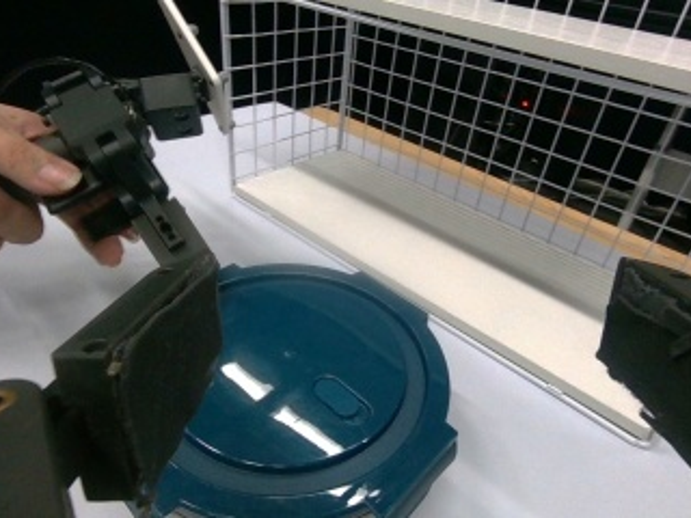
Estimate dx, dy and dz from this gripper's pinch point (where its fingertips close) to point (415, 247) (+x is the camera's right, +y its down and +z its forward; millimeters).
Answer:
(47, -17, 291)

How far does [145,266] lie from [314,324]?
201mm

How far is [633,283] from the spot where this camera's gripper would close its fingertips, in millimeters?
49

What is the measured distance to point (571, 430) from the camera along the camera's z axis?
0.910 ft

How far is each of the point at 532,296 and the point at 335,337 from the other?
0.655ft

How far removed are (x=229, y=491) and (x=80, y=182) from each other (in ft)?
0.583

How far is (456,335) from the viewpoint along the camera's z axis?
1.099 ft

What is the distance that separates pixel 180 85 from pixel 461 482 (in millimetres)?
270

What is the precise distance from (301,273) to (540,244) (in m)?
0.260

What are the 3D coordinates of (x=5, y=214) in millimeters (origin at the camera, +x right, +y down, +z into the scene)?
(-182, -24, 257)

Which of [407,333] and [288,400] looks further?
[407,333]

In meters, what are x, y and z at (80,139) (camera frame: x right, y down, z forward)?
(-0.124, -0.056, 0.224)

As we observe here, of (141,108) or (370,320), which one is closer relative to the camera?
(370,320)

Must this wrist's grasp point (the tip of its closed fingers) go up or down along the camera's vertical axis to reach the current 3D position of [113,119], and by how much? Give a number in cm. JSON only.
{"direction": "up", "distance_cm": 7.4}

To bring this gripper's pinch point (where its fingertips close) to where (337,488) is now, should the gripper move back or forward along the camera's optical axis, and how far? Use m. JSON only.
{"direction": "forward", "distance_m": 0.056}

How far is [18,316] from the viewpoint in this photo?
317mm

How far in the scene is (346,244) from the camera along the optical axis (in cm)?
39.9

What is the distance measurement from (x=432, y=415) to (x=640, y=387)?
12.3 centimetres

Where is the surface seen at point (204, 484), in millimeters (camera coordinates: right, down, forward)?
(-49, 79, 165)

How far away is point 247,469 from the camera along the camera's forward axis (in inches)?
6.75

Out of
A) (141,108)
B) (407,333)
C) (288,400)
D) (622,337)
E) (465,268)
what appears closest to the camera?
(622,337)

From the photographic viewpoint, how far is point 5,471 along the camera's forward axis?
0.162 ft

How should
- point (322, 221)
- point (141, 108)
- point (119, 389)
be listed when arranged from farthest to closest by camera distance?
1. point (322, 221)
2. point (141, 108)
3. point (119, 389)

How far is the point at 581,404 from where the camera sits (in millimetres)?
289

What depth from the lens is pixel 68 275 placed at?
35.5 centimetres

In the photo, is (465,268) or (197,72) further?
(465,268)

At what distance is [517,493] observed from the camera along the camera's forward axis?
0.796ft
